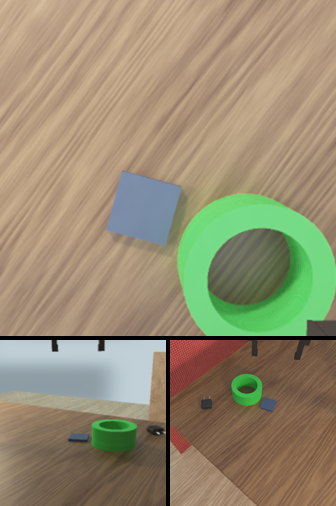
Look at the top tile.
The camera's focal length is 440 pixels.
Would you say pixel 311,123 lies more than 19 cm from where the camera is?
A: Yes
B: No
A
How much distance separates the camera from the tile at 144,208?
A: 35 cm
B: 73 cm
A
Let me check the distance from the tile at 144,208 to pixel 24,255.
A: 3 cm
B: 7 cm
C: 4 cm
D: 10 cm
D
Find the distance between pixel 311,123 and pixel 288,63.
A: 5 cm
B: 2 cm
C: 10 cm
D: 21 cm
A
